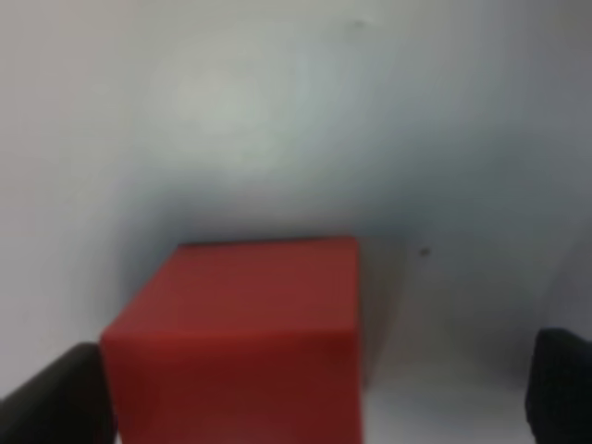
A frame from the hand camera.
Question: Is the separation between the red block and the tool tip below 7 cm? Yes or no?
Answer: yes

